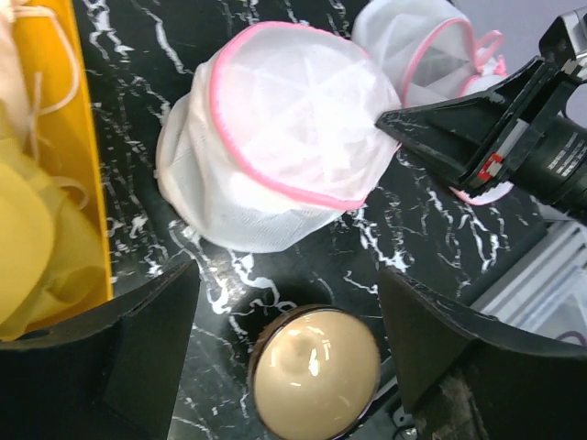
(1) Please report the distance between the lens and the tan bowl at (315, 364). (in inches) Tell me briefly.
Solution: It's roughly 15.0 in from the lens.
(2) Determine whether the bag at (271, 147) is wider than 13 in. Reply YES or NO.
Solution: NO.
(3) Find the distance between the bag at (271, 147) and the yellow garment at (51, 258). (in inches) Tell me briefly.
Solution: It's about 7.2 in.
